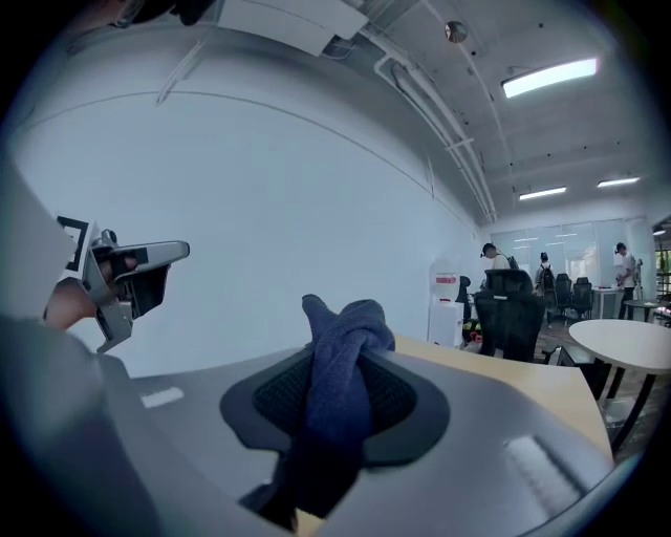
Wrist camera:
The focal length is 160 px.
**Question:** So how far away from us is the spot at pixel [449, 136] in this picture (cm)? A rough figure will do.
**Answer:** 132 centimeters

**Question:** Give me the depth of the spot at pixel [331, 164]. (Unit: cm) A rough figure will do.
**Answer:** 91 centimeters

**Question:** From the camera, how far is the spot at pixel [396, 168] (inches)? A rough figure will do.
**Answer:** 52 inches

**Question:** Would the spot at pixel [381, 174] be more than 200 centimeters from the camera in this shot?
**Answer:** no

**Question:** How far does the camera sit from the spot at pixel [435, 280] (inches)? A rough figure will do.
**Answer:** 59 inches

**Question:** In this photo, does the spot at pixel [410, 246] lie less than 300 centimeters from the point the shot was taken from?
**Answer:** yes

